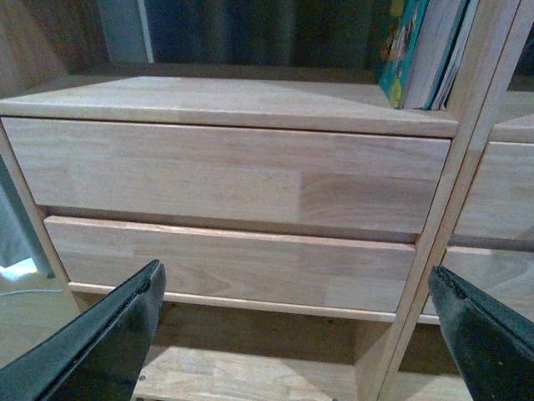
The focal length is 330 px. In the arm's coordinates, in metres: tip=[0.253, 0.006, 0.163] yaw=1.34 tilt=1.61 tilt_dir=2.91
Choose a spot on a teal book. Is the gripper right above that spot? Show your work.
Teal book: at (421, 50)
Spot straight below the gripper: (287, 372)
Gap right in the image ≈ 0.161 m
Gap up in the image ≈ 0.319 m
Image right, in the arm's axes = (cos(yaw), sin(yaw)) = (cos(1.34), sin(1.34)) = (0.229, 0.973)
Image up, in the arm's axes = (-sin(yaw), cos(yaw)) = (-0.973, 0.229)
Move = gap right · image right + gap up · image up = 0.161 · (0.229, 0.973) + 0.319 · (-0.973, 0.229) = (-0.274, 0.230) m
Goal = tip + move = (0.253, 0.006) + (-0.274, 0.230) = (-0.021, 0.236) m
Length of the move = √((-0.274)² + 0.230²) = 0.358 m
Lined up (within 0.02 m)? 0.358 ≥ 0.02, so no
